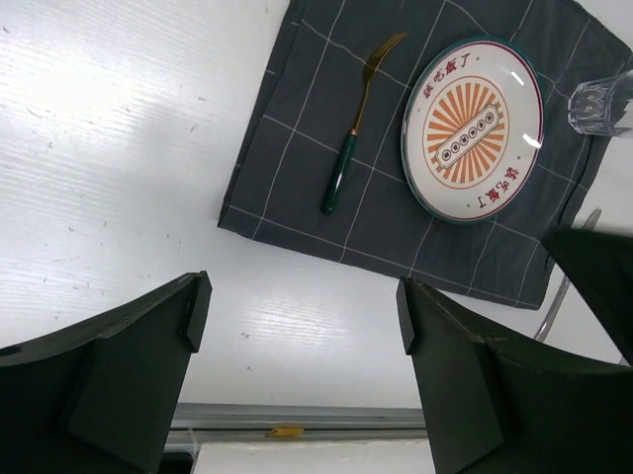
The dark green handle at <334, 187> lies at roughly 39.1 cm from the camera.
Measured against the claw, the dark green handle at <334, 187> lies right.
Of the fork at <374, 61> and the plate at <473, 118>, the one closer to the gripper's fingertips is the fork.
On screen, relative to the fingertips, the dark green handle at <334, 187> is higher.
